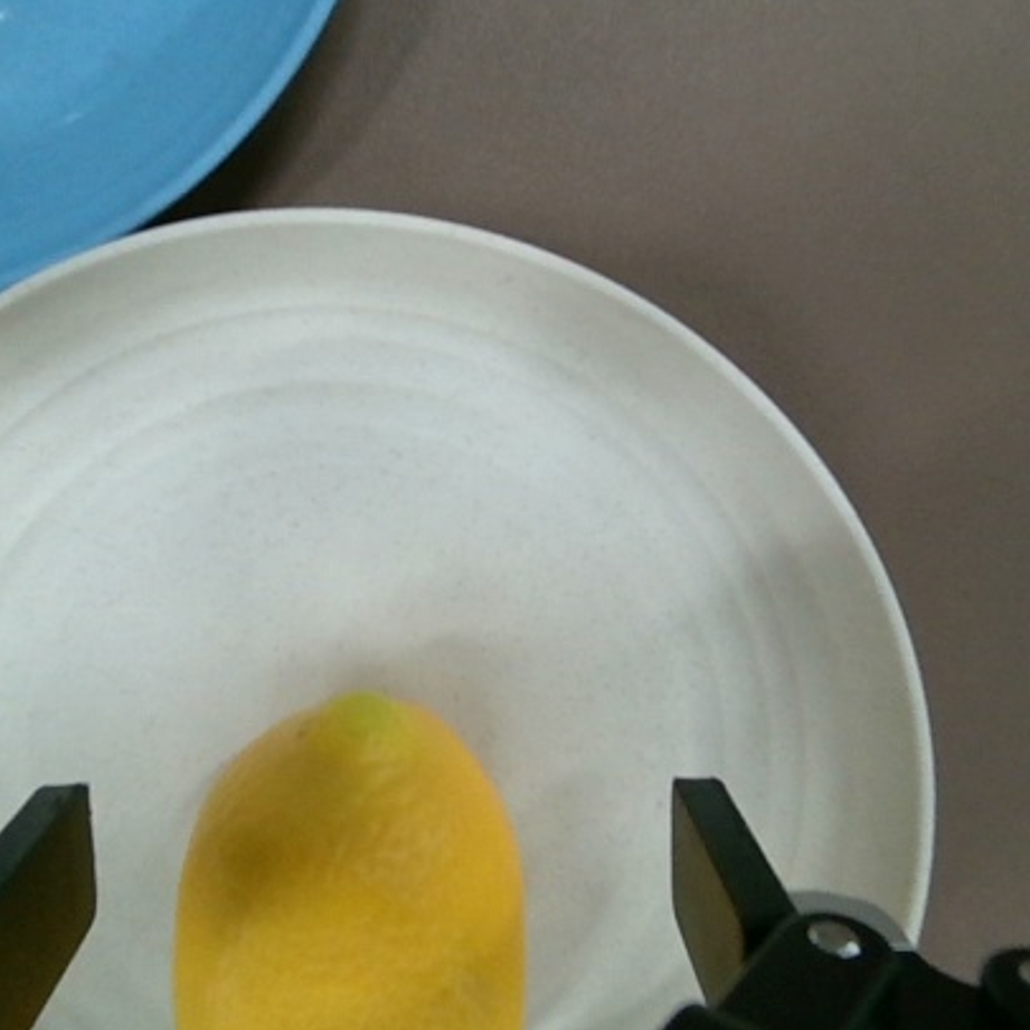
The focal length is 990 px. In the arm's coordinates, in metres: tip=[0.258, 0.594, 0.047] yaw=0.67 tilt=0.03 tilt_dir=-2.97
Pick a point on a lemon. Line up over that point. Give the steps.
Lemon: pixel (353, 894)
Spot straight below the gripper: (383, 797)
Offset right in the picture ≈ -0.004 m
Offset up in the picture ≈ -0.010 m
Picture right, in the arm's axes = (cos(yaw), sin(yaw)) = (cos(0.67), sin(0.67)) = (0.784, 0.621)
Picture up, in the arm's axes = (-sin(yaw), cos(yaw)) = (-0.621, 0.784)
Move = offset right × picture right + offset up × picture up = -0.004 × (0.784, 0.621) + (-0.010) × (-0.621, 0.784) = (0.003, -0.010) m
New position = tip + move = (0.258, 0.594) + (0.003, -0.010) = (0.261, 0.584) m
Length of the move = √(0.003² + (-0.010)²) = 0.010 m
Already lined up (within 0.02 m)? 0.010 < 0.02, so yes
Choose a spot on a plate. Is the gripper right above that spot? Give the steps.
Plate: pixel (257, 462)
Spot straight below the gripper: (383, 797)
Offset right in the picture ≈ -0.028 m
Offset up in the picture ≈ 0.052 m
Picture right, in the arm's axes = (cos(yaw), sin(yaw)) = (cos(0.67), sin(0.67)) = (0.784, 0.621)
Picture up, in the arm's axes = (-sin(yaw), cos(yaw)) = (-0.621, 0.784)
Move = offset right × picture right + offset up × picture up = -0.028 × (0.784, 0.621) + 0.052 × (-0.621, 0.784) = (-0.054, 0.023) m
New position = tip + move = (0.258, 0.594) + (-0.054, 0.023) = (0.204, 0.617) m
Length of the move = √((-0.054)² + 0.023²) = 0.059 m
Lined up (within 0.02 m)? 0.059 ≥ 0.02, so no
